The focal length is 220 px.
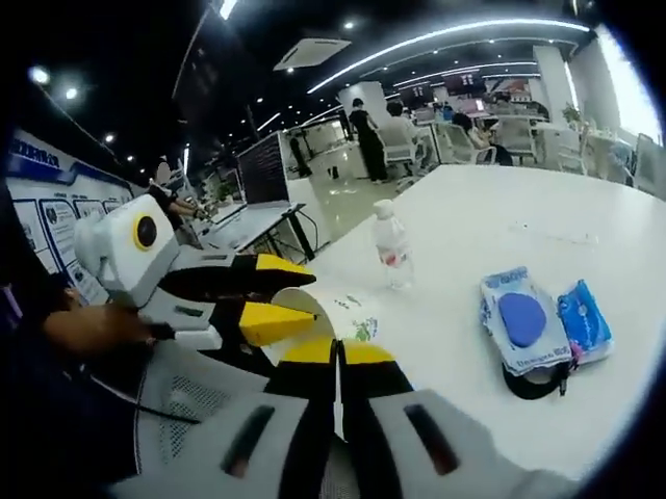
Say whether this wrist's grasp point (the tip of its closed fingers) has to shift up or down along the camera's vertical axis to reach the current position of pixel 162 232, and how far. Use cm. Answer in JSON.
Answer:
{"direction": "up", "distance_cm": 6.5}

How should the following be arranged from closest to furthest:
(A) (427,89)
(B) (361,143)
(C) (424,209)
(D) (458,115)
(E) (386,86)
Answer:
(C) (424,209)
(D) (458,115)
(A) (427,89)
(B) (361,143)
(E) (386,86)

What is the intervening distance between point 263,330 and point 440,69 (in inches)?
235.68

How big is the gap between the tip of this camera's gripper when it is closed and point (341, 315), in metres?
0.019

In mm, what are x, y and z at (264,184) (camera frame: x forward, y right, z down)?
(740, -261, -215)

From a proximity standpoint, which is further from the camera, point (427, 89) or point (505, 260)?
point (427, 89)

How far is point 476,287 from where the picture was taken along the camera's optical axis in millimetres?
344

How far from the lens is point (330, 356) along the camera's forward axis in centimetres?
8.7

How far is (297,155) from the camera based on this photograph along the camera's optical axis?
212.49 inches

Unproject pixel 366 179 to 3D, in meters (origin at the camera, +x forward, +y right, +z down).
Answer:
(4.291, 0.597, -1.317)

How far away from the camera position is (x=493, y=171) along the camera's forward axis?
2.535 feet

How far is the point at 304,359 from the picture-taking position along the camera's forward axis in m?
0.083

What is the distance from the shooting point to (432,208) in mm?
666

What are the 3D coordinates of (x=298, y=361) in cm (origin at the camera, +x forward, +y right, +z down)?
(8.1, -1.6, 4.9)

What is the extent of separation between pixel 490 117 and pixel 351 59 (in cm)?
298.7

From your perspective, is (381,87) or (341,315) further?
(381,87)

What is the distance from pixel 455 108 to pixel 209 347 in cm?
365.2

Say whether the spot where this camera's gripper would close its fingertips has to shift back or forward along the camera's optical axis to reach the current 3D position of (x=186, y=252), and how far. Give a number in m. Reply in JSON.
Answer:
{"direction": "forward", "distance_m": 0.037}

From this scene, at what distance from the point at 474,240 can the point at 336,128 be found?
5.640 m

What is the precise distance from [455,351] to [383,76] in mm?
6332

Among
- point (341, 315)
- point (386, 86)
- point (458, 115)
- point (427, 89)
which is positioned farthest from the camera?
point (386, 86)

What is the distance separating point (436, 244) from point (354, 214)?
2.401m

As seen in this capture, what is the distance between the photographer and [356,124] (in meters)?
3.245

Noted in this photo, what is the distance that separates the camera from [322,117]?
513.8 centimetres

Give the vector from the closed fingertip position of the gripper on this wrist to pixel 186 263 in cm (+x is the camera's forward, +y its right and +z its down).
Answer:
(2.6, -13.9, -3.9)

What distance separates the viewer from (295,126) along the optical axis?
5.243 metres

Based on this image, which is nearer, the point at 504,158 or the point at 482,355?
the point at 482,355
